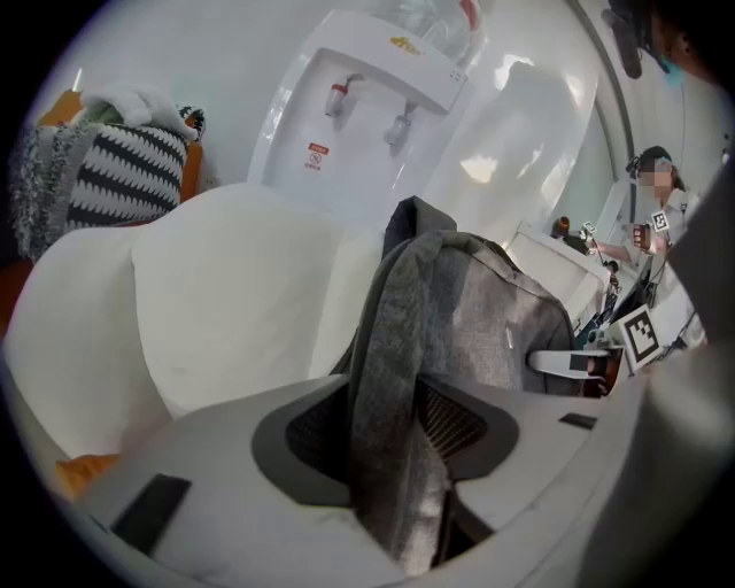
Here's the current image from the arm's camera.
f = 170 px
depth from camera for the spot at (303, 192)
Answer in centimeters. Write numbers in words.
Twenty-six centimetres
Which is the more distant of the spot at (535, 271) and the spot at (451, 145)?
The spot at (535, 271)
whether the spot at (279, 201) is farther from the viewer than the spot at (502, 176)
No
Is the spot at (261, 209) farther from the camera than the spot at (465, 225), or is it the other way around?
The spot at (465, 225)
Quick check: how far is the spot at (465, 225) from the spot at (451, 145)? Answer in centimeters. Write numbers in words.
Thirty-two centimetres
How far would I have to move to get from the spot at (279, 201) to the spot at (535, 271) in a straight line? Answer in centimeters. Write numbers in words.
Ninety-five centimetres
